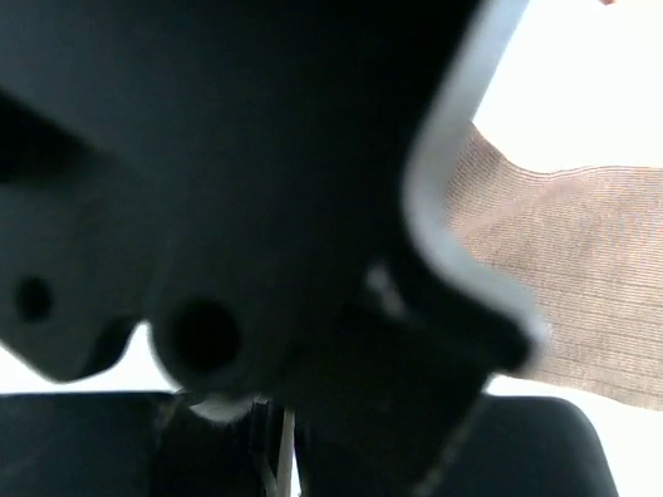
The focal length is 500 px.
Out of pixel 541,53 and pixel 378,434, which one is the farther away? Pixel 541,53.
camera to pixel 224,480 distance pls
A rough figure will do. About 5 cm.
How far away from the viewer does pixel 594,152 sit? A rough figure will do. About 17 cm.
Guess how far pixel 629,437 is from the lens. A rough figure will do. About 17 cm.
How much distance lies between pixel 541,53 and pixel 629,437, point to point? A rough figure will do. About 13 cm.
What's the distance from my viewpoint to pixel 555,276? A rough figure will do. About 16 cm.
